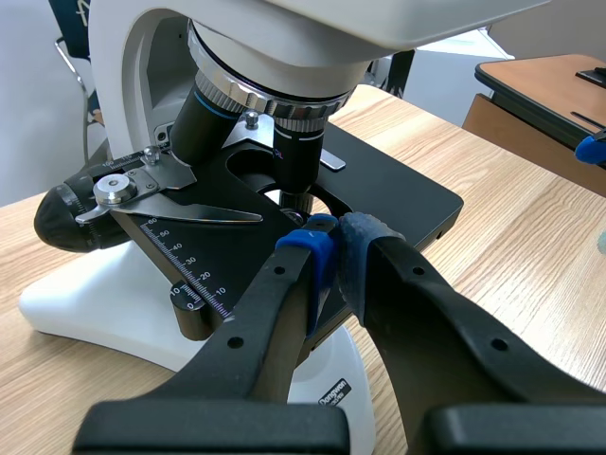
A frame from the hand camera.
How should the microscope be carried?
Hold it by its arm with one hand and support its base with the other.
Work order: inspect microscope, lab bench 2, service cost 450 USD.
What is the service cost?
450 USD
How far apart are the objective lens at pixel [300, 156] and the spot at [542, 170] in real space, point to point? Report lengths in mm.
554 millimetres
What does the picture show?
A black gripper with blue fingertips reaches toward the black stage of a white microscope on a light wood table.
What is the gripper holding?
It doesn't appear to be holding anything; its blue-tipped fingers are close together in front of the microscope stage.
